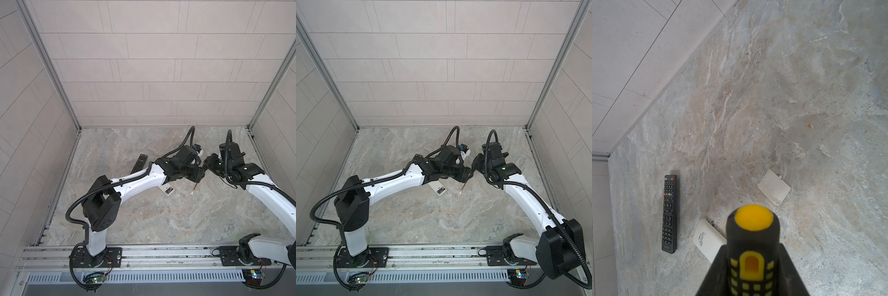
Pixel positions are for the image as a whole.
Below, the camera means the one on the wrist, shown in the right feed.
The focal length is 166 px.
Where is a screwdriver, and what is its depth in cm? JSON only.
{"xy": [753, 246], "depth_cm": 6.9}
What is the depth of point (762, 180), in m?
0.293
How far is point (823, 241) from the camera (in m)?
0.236
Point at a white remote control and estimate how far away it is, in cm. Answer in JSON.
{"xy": [708, 239], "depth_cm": 33.2}
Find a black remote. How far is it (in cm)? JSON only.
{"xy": [669, 214], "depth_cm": 41.0}
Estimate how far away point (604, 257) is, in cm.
62.7
